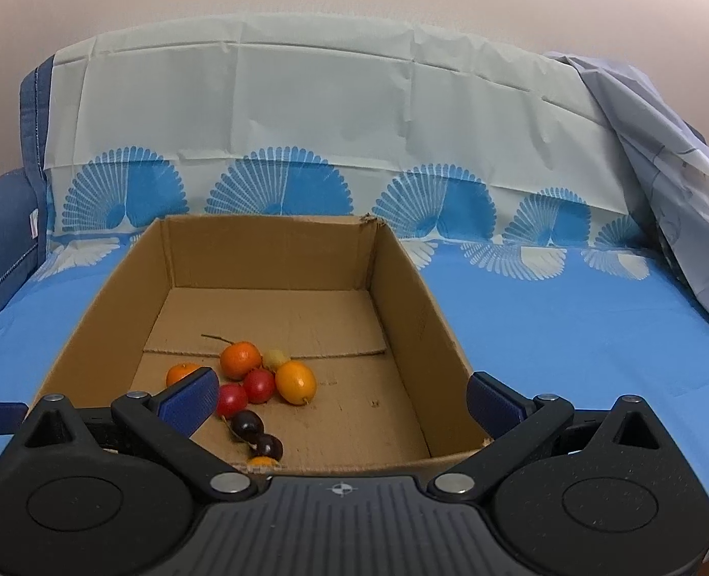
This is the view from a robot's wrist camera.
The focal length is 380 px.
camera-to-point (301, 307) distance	47 centimeters
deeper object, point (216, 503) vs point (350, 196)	point (350, 196)
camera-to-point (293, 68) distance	59 centimeters
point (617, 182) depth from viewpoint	76 centimeters
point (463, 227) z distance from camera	75 centimeters
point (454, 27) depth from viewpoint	71 centimeters
